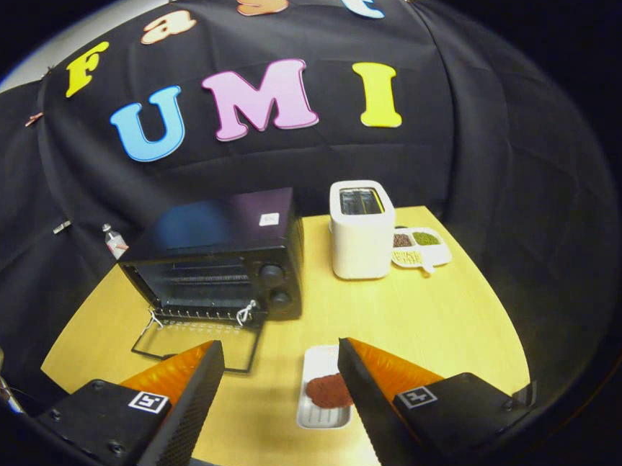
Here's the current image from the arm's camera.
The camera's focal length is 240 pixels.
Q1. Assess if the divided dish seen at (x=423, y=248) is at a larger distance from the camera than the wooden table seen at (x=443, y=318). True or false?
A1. True

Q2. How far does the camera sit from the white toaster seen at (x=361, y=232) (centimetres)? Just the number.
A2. 41.8

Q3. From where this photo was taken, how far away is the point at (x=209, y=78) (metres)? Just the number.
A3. 0.589

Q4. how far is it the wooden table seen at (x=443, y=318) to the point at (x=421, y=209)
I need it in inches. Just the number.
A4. 17.8

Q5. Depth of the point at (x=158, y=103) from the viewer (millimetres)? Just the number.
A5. 606

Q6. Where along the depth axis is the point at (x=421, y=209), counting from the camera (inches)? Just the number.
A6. 27.9

